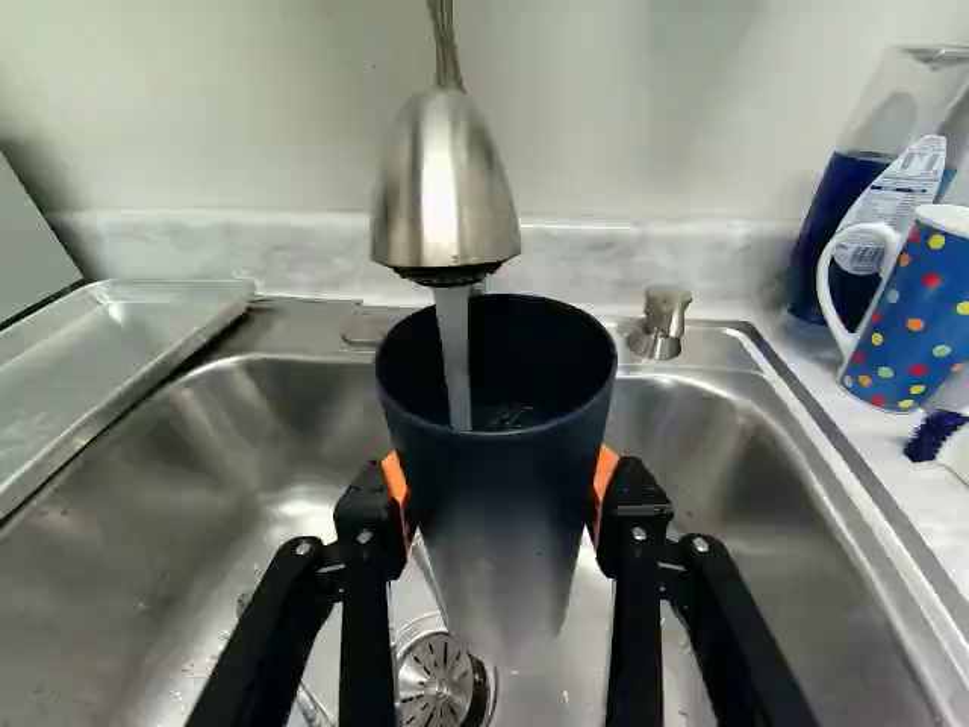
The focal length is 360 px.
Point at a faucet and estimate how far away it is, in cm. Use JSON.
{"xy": [657, 332], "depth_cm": 34.0}
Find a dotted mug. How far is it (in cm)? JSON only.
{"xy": [910, 341], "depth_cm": 25.4}
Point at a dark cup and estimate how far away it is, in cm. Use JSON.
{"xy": [526, 359], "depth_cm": 16.6}
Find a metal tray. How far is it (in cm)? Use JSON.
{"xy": [93, 352], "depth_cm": 37.3}
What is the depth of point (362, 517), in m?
0.121
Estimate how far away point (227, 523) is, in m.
0.386
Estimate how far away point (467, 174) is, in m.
0.111
